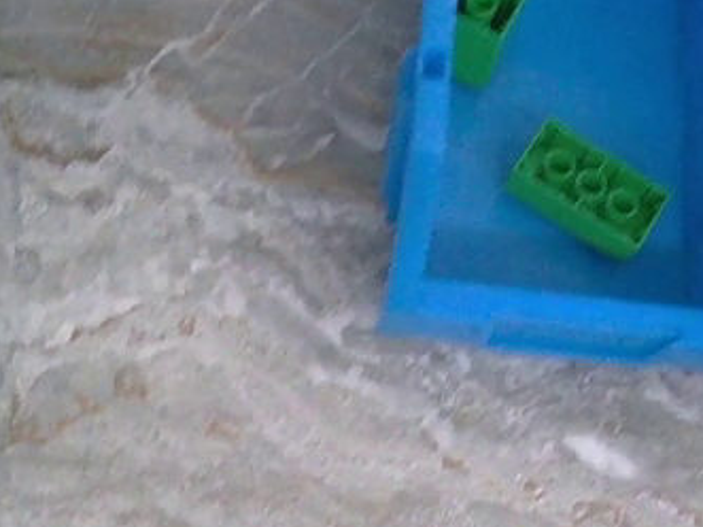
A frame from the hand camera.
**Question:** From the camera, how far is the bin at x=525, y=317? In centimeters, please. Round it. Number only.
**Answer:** 31

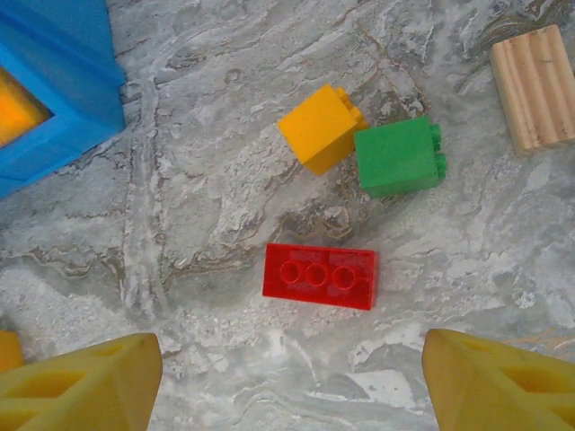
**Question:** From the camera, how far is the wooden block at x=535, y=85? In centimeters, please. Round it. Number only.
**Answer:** 17

